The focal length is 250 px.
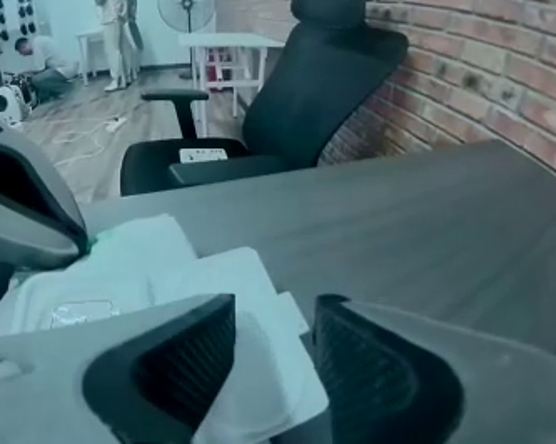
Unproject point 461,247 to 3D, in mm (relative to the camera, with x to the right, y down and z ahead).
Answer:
(172, 31, 211)

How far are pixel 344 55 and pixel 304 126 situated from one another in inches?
9.90

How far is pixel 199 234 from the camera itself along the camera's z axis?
0.661ft

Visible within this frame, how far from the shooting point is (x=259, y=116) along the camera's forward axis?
3.042ft

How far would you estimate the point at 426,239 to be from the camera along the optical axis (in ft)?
0.713

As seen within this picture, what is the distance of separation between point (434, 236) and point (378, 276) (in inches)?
3.25

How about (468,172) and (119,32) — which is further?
(119,32)

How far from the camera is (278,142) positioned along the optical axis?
0.834 m

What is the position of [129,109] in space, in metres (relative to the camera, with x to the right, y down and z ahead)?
(-1.525, -1.090, 2.150)

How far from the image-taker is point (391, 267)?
19.4cm

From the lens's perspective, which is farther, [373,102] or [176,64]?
[176,64]

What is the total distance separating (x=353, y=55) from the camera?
0.616 metres

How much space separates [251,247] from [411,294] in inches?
4.95

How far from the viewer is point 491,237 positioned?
0.221m

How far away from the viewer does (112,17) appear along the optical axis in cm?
204.6

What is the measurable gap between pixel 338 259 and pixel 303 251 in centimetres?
2.8

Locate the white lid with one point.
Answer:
(237, 369)
